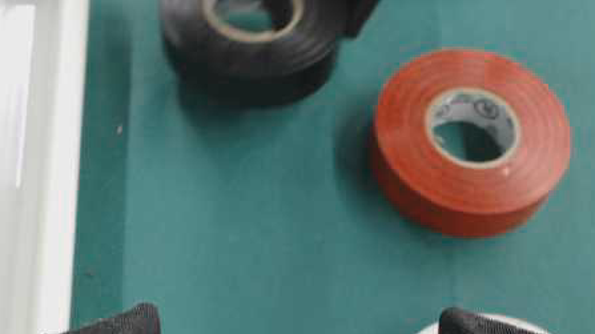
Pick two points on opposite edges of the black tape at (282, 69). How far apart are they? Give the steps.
Real size ≈ 6.5 cm
Opposite edges: (164, 41), (340, 41)
Size in pixels = 340 - 164 = 176 px
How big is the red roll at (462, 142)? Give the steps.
Real size ≈ 7.3 cm
Opposite edges: (374, 135), (569, 152)
Size in pixels = √((569 - 374)² + (152 - 135)²) = 196 px
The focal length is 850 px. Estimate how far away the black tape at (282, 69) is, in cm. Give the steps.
Distance = focal length × real size / size in pixels = 850 × 6.5 / 176 = 31.4 cm
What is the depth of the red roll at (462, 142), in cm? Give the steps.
Distance = focal length × real size / size in pixels = 850 × 7.3 / 196 = 31.7 cm
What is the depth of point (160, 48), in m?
0.346
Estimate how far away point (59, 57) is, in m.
0.290
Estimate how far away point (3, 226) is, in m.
0.306
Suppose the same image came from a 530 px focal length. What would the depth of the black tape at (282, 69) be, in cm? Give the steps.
Distance = focal length × real size / size in pixels = 530 × 6.5 / 176 = 19.6 cm
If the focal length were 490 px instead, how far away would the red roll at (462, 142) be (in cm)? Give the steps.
Distance = focal length × real size / size in pixels = 490 × 7.3 / 196 = 18.2 cm
